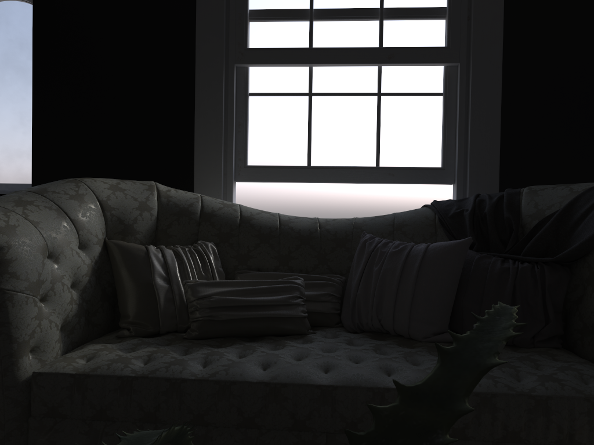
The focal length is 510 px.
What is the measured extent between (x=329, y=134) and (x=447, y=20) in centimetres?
97

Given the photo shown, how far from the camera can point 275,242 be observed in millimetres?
2608

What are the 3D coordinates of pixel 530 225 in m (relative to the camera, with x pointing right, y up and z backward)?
(1.06, 0.03, -2.33)

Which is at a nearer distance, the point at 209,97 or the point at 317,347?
the point at 317,347

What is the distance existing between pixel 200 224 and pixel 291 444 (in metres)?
1.29

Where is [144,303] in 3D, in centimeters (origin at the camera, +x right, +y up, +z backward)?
(-64, -30, -215)

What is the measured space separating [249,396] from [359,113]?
208cm

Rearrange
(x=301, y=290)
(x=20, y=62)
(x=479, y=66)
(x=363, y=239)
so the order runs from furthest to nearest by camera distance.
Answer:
1. (x=20, y=62)
2. (x=479, y=66)
3. (x=363, y=239)
4. (x=301, y=290)

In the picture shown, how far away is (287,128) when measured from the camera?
128 inches

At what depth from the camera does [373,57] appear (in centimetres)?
311

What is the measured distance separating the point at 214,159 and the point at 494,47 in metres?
1.79

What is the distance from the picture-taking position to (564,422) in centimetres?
156

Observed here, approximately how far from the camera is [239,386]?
166 cm

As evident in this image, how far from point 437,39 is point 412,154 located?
2.32ft

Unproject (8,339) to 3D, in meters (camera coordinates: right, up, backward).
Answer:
(-0.95, -0.35, -1.70)

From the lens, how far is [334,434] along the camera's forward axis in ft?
5.37

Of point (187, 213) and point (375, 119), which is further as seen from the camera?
point (375, 119)

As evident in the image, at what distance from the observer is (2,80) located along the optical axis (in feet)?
12.3

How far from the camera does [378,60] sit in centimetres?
311

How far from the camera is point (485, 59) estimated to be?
3.04 metres

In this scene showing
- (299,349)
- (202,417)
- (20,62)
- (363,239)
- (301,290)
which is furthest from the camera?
(20,62)

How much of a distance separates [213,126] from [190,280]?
50.9 inches

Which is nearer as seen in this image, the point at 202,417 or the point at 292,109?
the point at 202,417
